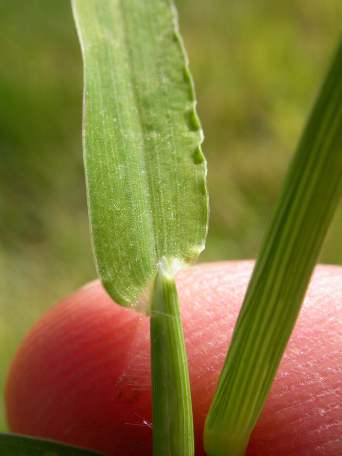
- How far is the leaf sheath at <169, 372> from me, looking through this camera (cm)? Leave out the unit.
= 5
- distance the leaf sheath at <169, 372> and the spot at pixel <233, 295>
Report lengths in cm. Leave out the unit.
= 2
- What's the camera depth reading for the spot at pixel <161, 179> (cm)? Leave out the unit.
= 6
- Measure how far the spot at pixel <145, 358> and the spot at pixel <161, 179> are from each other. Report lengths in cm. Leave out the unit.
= 2
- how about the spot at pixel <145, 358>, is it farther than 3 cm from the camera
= Yes
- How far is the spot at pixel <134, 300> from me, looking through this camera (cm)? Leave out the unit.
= 6
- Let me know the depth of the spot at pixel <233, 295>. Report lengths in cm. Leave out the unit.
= 7
